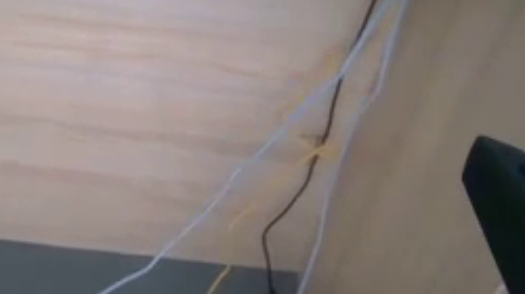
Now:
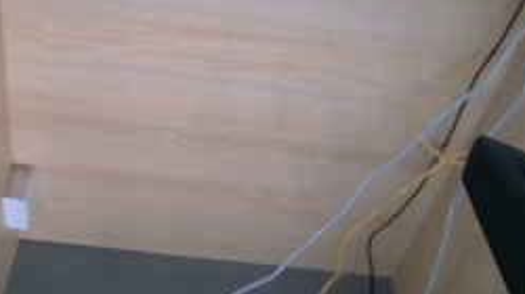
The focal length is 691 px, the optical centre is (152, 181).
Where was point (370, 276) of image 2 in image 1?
[267, 269]
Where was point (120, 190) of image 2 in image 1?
[15, 182]
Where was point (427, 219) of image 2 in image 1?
[319, 214]
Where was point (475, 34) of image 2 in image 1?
[339, 24]
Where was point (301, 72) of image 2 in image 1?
[172, 63]
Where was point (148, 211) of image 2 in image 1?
[45, 203]
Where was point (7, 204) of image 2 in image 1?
out of view
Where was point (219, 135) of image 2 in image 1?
[102, 127]
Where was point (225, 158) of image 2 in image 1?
[112, 150]
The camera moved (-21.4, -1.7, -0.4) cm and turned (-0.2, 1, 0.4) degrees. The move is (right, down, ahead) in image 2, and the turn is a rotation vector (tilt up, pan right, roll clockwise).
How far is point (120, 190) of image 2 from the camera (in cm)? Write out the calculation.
Match in image 1: (15, 182)
Lens distortion: small
Without the rotation = (15, 182) rotated by (0.2, -1, -0.4) degrees = (2, 181)
Parallax in x = 2 - 120 = -118 px
Pixels from centre = 2 - 152 = -150 px
Depth = (focal length · move right - pixels from centre · move ahead) / parallax = (691 · (-21.4) - (-150) · (-0.4)) / (-118) = (-14787.4 - 60) / (-118) = -14847.4 / (-118) = 125.8 cm
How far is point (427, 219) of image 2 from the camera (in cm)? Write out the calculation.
Match in image 1: (319, 214)
Lens distortion: small
Without the rotation = (319, 214) rotated by (0.2, -1, -0.4) degrees = (306, 210)
Parallax in x = 306 - 427 = -121 px
Pixels from centre = 306 - 152 = 154 px
Depth = (focal length · move right - pixels from centre · move ahead) / parallax = (691 · (-21.4) - 154 · (-0.4)) / (-121) = (-14787.4 - (-61.6)) / (-121) = -14725.8 / (-121) = 121.7 cm
